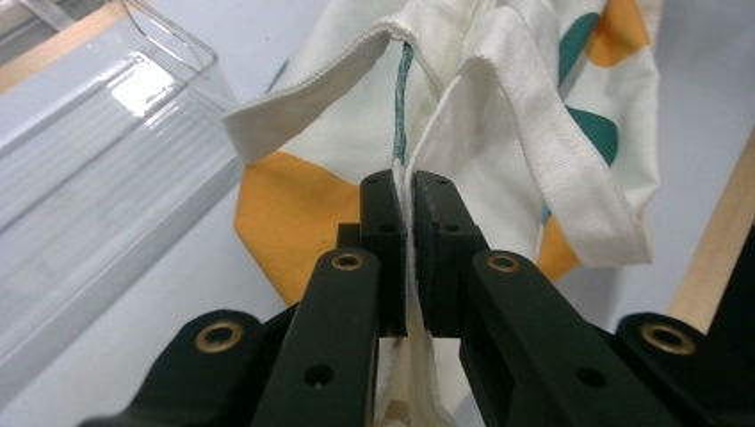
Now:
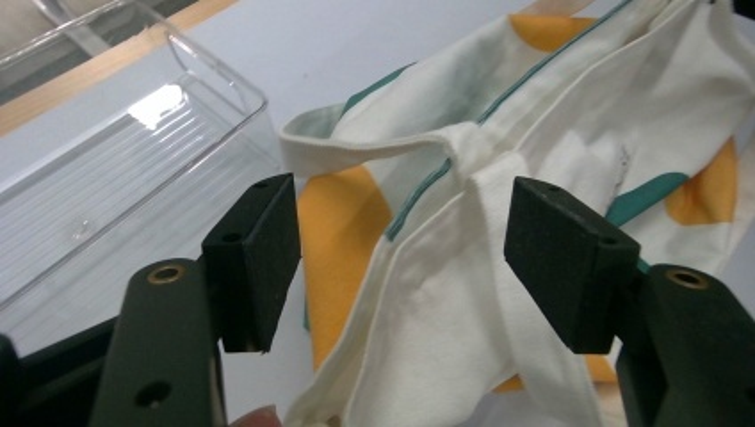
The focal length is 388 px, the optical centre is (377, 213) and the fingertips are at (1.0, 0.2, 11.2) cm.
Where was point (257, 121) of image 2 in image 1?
[208, 76]
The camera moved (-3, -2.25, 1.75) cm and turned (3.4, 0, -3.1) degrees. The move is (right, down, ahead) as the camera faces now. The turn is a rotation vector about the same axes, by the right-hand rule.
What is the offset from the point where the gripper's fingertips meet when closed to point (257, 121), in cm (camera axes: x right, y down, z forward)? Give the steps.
Match in image 1: (208, 76)
Lens distortion: small
Without the rotation = (208, 76) rotated by (-3.4, 0, 3.1) degrees = (218, 93)
Shift in x = 218 − 257 = -39 px
Pixels from centre = 218 − 377 = -159 px
Depth = (focal length × move right − pixels from centre × move ahead) / shift = (388 × (-3) − (-159) × 1.75) / (-39) = (-1164 − (-278.25)) / (-39) = -885.75 / (-39) = 22.7 cm
Right of the camera = (x − centre x) × depth / focal length = (257 − 377) × 22.7 / 388 = -7.0 cm
Down from the camera = (y − centre y) × depth / focal length = (121 − 213) × 22.7 / 388 = -5.4 cm
Offset = (right, down, depth) − fingertips = (-7.0, -5.4, 22.7) − (1.0, 0.2, 11.2) = (-8.0, -5.6, 11.5) cm
Between the fingers? no
